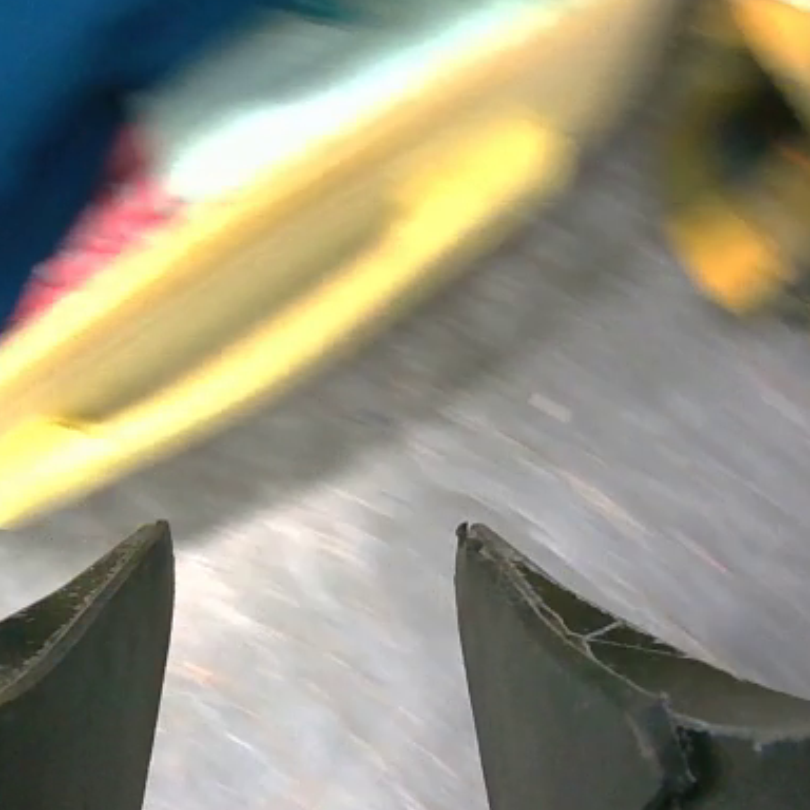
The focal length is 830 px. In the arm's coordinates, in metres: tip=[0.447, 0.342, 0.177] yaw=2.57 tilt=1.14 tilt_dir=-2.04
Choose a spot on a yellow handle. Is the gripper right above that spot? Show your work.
Yellow handle: pixel (452, 207)
Going straight down, the gripper lands at: (414, 588)
Offset right in the image ≈ 0.024 m
Offset up in the image ≈ 0.106 m
Image right, in the arm's axes = (cos(yaw), sin(yaw)) = (cos(2.57), sin(2.57)) = (-0.841, 0.541)
Image up, in the arm's axes = (-sin(yaw), cos(yaw)) = (-0.541, -0.841)
Move = offset right · image right + offset up · image up = 0.024 · (-0.841, 0.541) + 0.106 · (-0.541, -0.841) = (-0.078, -0.076) m
Target = tip + move = (0.447, 0.342) + (-0.078, -0.076) = (0.369, 0.266) m
Length of the move = √((-0.078)² + (-0.076)²) = 0.109 m
Lined up (within 0.02 m)? 0.109 ≥ 0.02, so no
